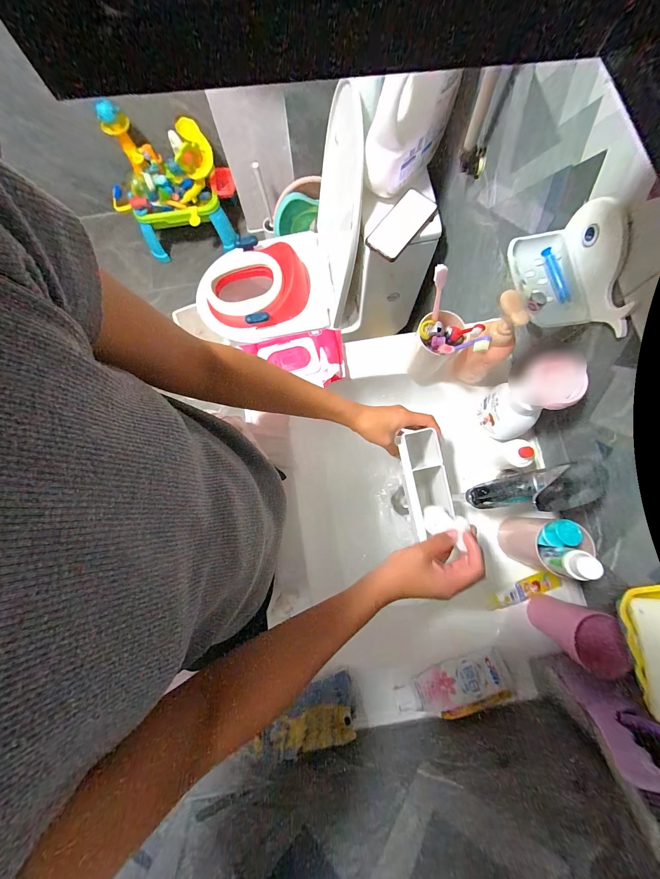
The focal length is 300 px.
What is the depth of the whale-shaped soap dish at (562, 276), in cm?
35.7
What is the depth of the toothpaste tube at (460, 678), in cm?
43.2
